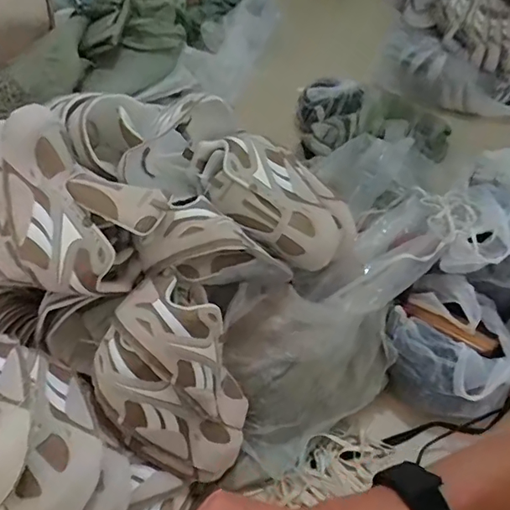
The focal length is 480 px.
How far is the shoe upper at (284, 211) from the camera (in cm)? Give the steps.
Edges: (203, 141), (343, 255)
True span ≈ 30.0 cm
Apparent span = sqrt((343 - 203)^2 + (255 - 141)^2) = 181 px
Depth = focal length * true span / apparent span = 480 * 30.0 / 181 = 79.6 cm
